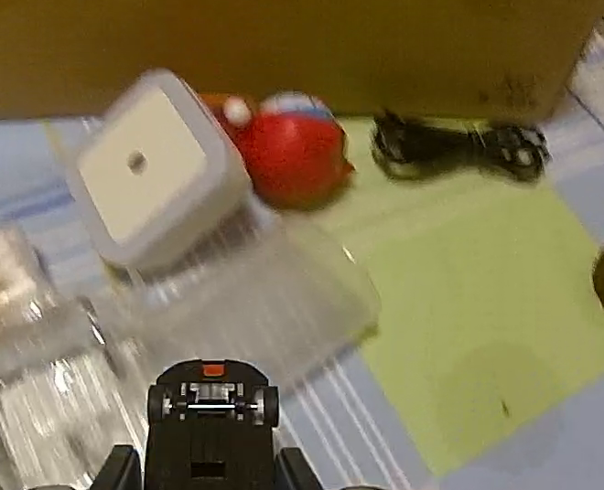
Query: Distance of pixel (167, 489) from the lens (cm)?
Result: 14.0 cm.
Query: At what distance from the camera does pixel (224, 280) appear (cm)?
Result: Its depth is about 27.4 cm.
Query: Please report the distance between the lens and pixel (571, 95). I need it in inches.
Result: 15.7 in or so.
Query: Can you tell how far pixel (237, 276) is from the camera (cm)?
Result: It's roughly 27.7 cm from the lens.
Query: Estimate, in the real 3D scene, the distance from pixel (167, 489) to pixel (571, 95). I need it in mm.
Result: approx 358 mm
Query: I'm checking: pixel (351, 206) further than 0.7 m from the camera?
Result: no
